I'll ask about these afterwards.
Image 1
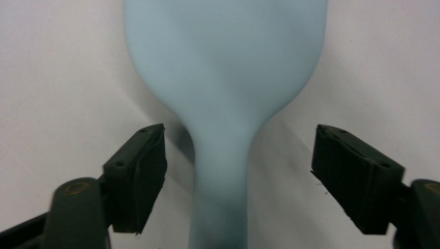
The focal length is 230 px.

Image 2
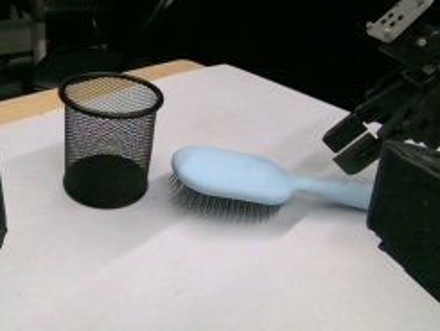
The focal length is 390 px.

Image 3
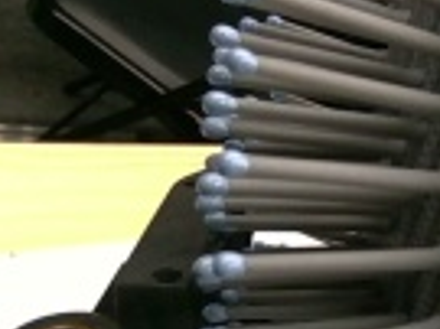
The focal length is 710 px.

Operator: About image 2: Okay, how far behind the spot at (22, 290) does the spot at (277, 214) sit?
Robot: 0.135 m.
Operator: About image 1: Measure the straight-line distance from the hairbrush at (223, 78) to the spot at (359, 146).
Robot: 0.050 m.
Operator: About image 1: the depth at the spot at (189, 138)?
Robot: 0.112 m.
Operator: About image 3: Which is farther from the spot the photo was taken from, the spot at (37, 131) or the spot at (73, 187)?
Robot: The spot at (37, 131).
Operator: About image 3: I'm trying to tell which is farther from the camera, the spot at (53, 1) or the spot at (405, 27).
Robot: The spot at (53, 1).
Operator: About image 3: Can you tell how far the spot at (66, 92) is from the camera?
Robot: 1.550 m.
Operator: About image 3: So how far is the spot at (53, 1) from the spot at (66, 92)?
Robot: 0.549 m.
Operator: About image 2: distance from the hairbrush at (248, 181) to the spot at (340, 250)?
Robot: 0.101 m.
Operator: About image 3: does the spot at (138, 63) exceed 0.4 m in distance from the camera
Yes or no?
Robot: Yes.
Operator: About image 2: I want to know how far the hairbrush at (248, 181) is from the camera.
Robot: 0.366 m.
